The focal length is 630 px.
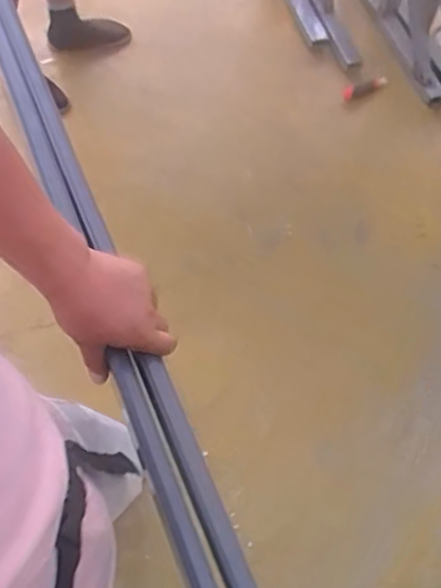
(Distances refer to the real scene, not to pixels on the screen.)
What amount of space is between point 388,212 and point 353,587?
1.142m

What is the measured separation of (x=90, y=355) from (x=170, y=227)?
1427 millimetres

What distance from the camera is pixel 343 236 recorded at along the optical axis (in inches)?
79.63

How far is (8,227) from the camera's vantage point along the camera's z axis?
1.770 feet

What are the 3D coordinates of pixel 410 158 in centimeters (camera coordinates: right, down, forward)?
(60.2, -41.7, 209.3)

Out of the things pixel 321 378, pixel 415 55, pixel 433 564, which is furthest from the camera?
pixel 415 55

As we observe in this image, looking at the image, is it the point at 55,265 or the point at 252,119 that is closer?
the point at 55,265

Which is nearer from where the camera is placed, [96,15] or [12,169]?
[12,169]

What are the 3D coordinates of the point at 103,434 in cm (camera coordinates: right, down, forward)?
(-13.4, 16.1, 71.5)

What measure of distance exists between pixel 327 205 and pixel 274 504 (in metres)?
0.959

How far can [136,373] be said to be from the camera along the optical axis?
2.044 feet

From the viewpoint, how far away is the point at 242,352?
1.871 metres

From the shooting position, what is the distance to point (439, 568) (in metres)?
1.394

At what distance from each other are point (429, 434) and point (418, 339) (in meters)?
0.298

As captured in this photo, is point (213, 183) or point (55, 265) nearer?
point (55, 265)

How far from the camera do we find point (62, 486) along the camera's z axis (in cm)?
40.4

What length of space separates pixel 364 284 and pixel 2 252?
1.544 m

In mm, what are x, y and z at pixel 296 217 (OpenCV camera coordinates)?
(241, -232, 2053)

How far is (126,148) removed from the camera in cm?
207.5

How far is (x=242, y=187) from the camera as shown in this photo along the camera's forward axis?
81.82 inches

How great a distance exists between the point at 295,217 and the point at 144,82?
2.110ft

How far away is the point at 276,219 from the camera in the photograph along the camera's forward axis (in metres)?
2.055

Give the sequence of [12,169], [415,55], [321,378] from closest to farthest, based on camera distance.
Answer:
[12,169]
[321,378]
[415,55]
